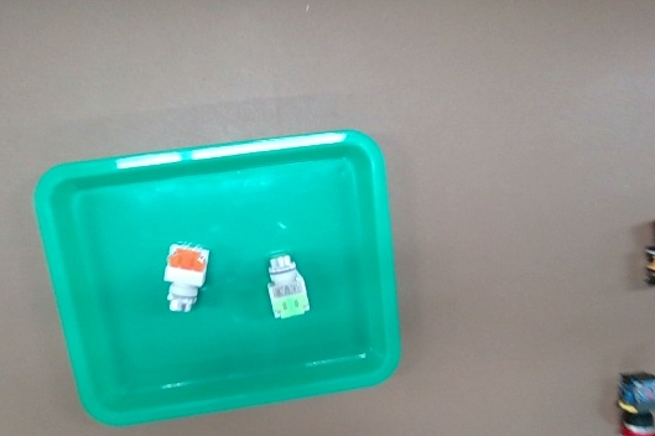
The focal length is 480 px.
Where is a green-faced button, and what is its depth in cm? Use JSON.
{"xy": [285, 286], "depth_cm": 48.0}
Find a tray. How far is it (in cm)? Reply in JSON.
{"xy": [109, 335], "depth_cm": 49.8}
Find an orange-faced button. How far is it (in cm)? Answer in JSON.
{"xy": [187, 273], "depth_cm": 46.4}
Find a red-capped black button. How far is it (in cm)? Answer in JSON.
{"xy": [641, 405], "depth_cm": 55.6}
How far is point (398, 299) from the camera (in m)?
0.525
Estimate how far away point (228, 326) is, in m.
0.510
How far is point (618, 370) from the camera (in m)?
0.574
